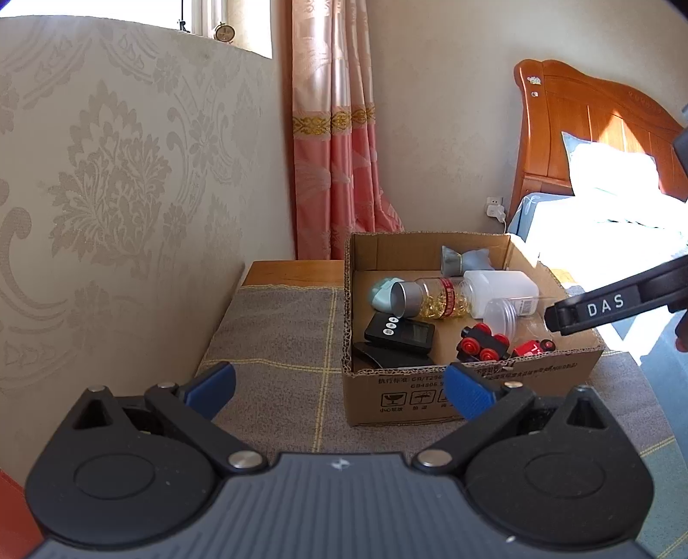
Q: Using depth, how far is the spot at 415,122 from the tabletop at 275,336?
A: around 122.9 cm
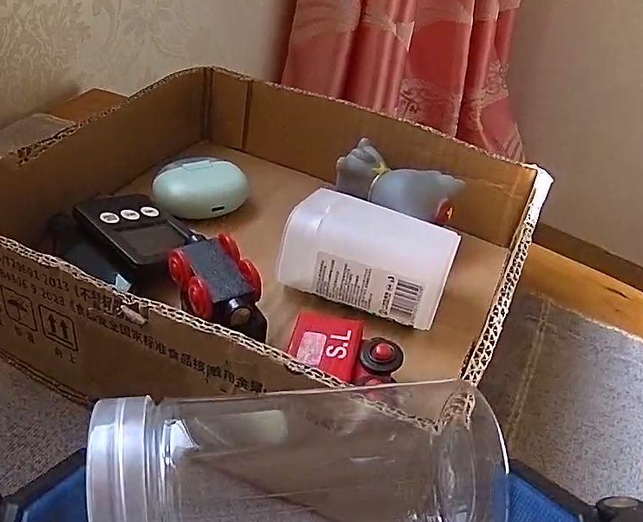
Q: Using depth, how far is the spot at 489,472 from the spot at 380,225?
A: around 21.6 cm
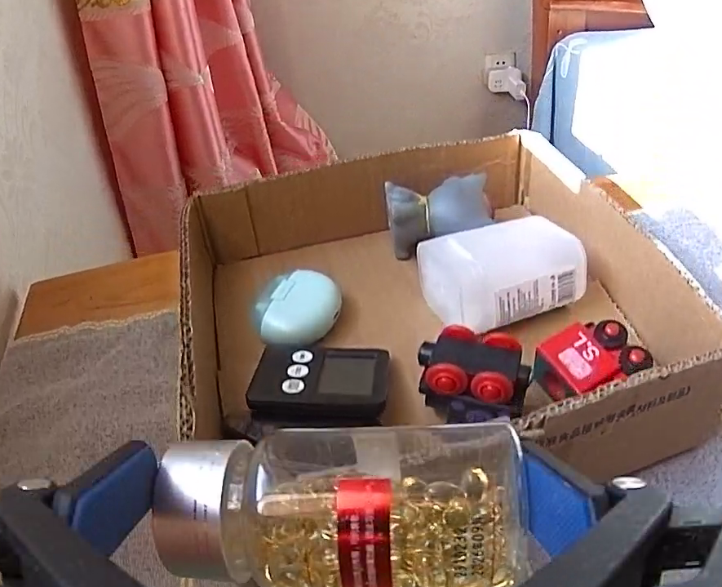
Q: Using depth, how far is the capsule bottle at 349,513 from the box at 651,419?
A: around 17.8 cm
